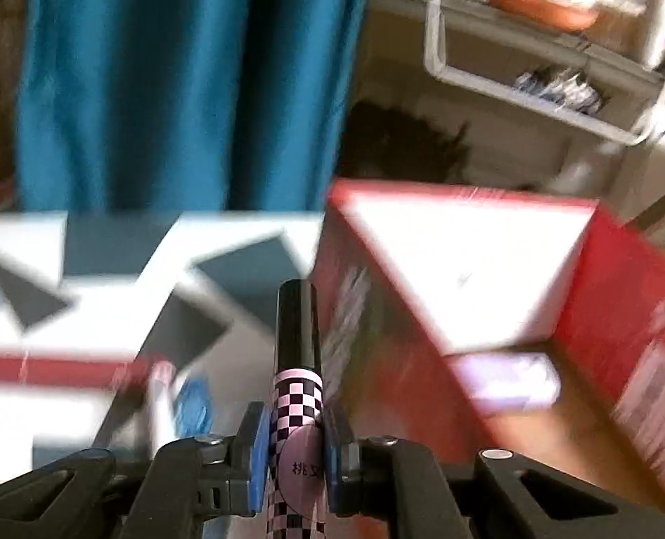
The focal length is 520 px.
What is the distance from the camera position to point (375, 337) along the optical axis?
0.730 ft

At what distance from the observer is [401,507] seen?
0.074 meters

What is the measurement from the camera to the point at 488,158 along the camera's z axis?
1.200 meters

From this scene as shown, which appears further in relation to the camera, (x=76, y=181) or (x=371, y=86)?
(x=371, y=86)

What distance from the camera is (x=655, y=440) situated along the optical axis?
28.8cm

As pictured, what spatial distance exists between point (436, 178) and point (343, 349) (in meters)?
0.795

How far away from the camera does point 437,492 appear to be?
79 mm

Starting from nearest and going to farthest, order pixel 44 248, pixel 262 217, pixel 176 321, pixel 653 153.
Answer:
pixel 176 321 < pixel 44 248 < pixel 262 217 < pixel 653 153

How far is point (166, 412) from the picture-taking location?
10.14 inches

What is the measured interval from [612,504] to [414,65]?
119.5 cm

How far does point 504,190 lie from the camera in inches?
48.27

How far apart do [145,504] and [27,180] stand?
0.430m

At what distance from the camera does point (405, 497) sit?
7.7 centimetres

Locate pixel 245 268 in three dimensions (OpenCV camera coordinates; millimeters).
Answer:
(-70, -1, 420)

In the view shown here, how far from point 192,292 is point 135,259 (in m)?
0.063

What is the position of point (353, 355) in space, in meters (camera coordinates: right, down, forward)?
(0.010, 0.040, 0.245)

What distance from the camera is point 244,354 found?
0.333 metres

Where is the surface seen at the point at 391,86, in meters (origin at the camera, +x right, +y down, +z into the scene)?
(0.143, -0.430, 1.182)

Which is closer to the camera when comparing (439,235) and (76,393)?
(76,393)

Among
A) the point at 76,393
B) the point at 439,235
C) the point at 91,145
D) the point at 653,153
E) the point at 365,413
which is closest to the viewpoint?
the point at 365,413

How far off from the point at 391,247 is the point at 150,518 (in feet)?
0.809

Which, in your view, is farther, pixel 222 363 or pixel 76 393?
pixel 222 363

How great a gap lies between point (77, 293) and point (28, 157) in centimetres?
14.8
